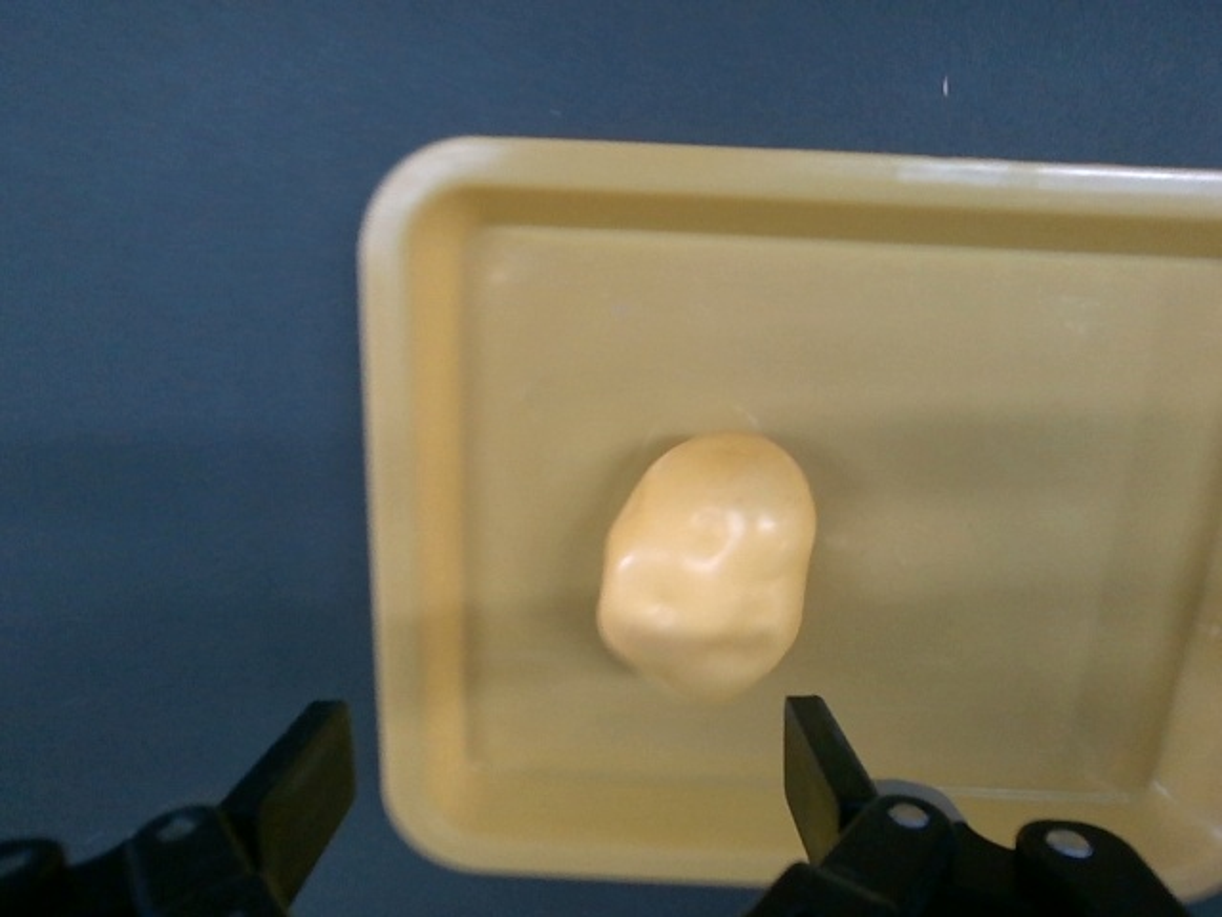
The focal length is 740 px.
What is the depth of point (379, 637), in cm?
26.2
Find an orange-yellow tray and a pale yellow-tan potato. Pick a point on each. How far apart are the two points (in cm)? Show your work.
Orange-yellow tray: pixel (411, 478), depth ≈ 25.0 cm
Pale yellow-tan potato: pixel (709, 564), depth ≈ 23.9 cm
Difference in the image plane ≈ 10.3 cm
Depth difference = 25.0 − 23.9 = 1.1 cm
Straight-line distance = √(difference in the image plane² + depth difference²) = √(10.3² + 1.1²) = 10.4 cm
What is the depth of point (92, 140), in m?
0.253
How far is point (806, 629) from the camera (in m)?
0.288
